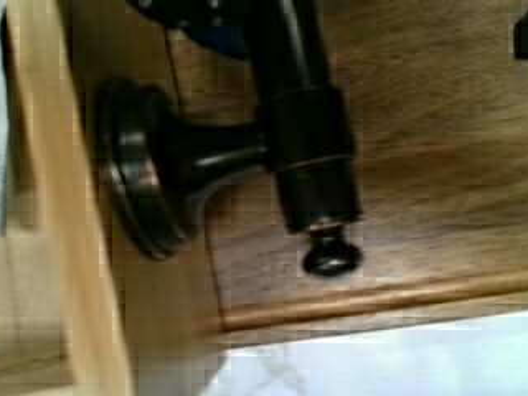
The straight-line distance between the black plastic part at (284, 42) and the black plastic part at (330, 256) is 5.8 cm.
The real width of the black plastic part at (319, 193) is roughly 2.0 cm.
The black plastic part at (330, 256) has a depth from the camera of 13.7 cm.
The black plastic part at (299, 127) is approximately 2.2 cm in width.
